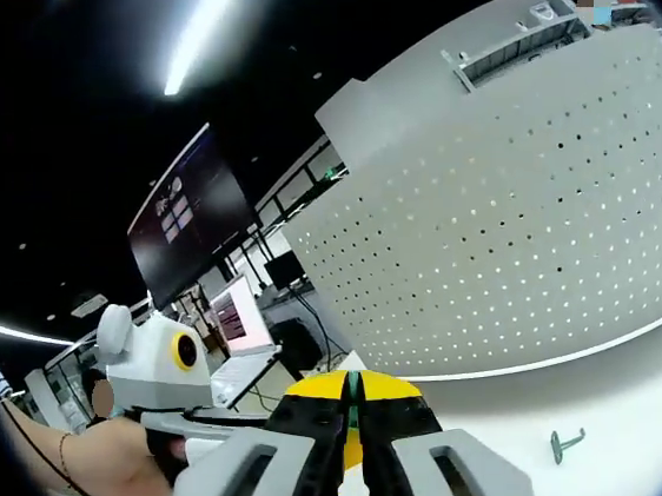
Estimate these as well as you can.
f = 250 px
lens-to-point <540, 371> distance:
0.23m
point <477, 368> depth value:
0.31m
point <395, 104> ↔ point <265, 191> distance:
3.08m
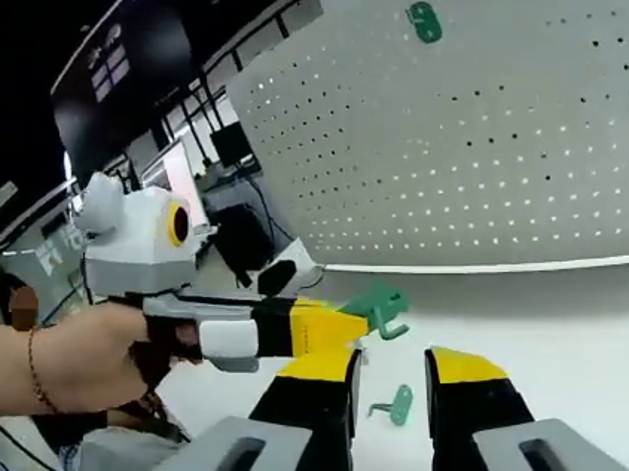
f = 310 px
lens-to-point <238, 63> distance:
4.19m
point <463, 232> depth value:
0.36m
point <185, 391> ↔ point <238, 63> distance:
4.78m
